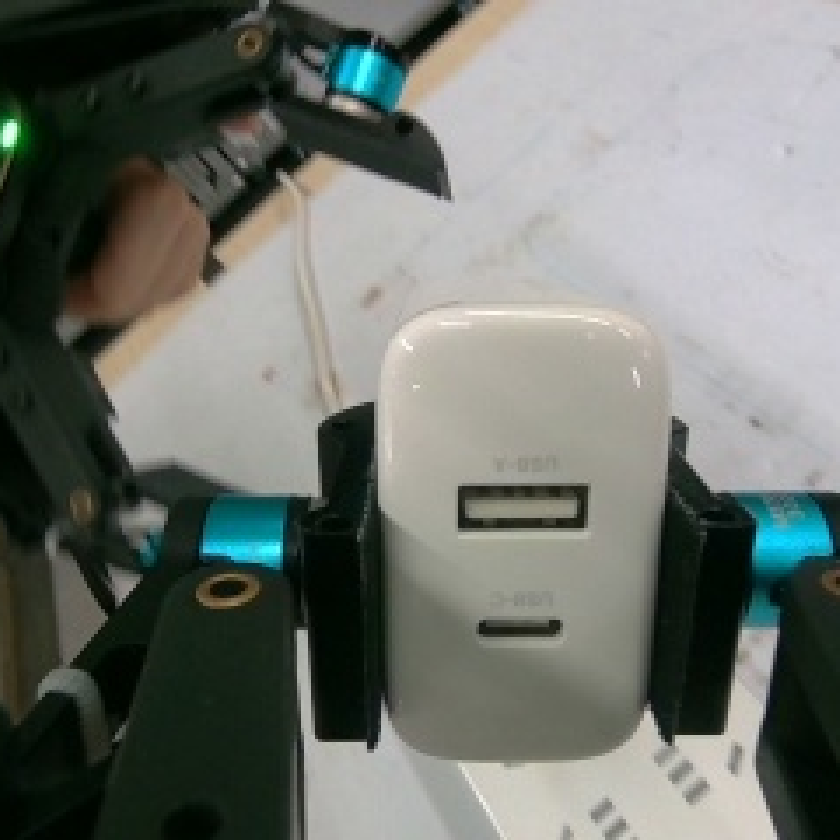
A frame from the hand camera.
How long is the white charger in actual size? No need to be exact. 2 inches
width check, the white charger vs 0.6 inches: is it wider Yes
